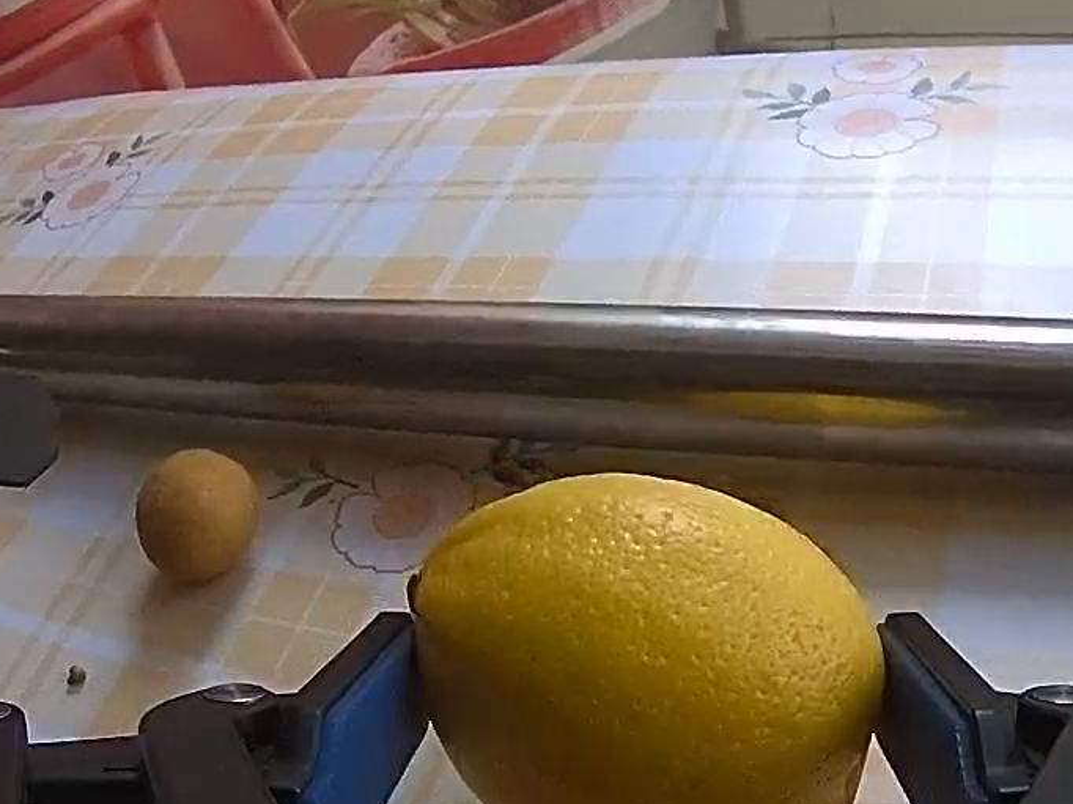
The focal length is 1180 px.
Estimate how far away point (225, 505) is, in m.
0.223
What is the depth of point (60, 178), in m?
0.405
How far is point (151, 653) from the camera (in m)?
0.220
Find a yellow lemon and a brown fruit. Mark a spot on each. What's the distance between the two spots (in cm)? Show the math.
Yellow lemon: at (652, 666), depth ~ 11.3 cm
Brown fruit: at (199, 516), depth ~ 22.1 cm
Difference in the image plane ~ 9.0 cm
Depth difference = 22.1 - 11.3 = 10.8 cm
Total distance = sqrt(difference in the image plane**2 + depth difference**2) = sqrt(9.0**2 + 10.8**2) = 14.1 cm
